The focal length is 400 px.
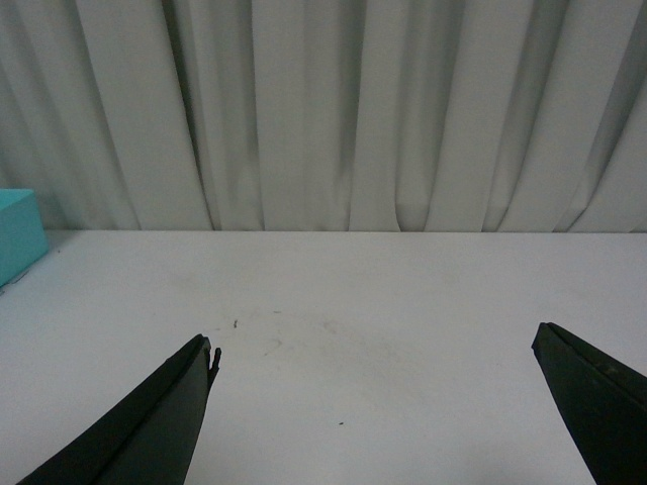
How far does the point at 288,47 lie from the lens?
1.650 ft

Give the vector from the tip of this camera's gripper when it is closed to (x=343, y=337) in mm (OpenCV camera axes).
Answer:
(15, 83, 367)

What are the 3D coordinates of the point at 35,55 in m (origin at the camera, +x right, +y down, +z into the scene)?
(-0.374, -0.250, 0.519)

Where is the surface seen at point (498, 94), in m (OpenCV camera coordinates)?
(0.231, -0.202, 0.528)

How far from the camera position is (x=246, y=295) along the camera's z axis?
53.6cm

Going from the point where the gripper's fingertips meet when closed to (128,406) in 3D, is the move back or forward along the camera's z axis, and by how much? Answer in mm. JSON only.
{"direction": "back", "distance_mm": 24}

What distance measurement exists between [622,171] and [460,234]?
24.5 centimetres

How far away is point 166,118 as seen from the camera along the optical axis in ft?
1.823

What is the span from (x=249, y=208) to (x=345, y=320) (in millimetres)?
260

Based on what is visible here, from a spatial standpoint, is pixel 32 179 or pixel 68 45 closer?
pixel 68 45

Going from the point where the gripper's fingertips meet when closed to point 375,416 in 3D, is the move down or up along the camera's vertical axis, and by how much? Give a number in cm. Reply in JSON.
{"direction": "down", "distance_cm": 13.7}

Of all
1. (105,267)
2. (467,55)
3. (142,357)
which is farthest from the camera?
(105,267)

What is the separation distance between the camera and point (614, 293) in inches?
21.01

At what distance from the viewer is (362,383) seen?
1.351 feet

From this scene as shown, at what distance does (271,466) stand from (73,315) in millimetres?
335

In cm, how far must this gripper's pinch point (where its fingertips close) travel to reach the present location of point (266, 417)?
31.7

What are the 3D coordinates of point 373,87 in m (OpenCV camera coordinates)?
(0.065, -0.210, 0.527)

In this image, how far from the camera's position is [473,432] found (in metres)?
0.362

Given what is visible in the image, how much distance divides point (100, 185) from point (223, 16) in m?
0.320

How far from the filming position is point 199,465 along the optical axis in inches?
13.35

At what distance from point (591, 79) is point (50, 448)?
2.381 ft

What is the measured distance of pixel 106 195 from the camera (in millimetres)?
633

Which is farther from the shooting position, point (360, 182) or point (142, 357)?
point (360, 182)

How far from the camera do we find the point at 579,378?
0.081 meters

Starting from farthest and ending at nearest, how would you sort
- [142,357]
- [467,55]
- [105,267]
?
[105,267] > [467,55] > [142,357]

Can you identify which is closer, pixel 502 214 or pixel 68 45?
pixel 68 45

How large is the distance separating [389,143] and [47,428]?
20.13 inches
